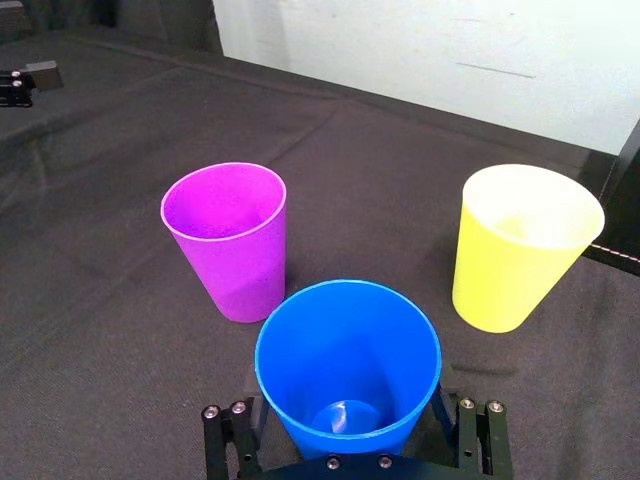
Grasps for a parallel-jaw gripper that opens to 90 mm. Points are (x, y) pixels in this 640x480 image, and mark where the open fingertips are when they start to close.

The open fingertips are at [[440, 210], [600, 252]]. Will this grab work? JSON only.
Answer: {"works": true}

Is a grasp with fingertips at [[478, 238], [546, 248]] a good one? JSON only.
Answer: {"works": false, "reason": "too_narrow"}

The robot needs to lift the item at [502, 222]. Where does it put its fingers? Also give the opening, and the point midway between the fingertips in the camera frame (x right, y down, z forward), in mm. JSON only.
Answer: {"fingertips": [[436, 218], [600, 277]], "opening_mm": 85, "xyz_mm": [100, 0, 209]}

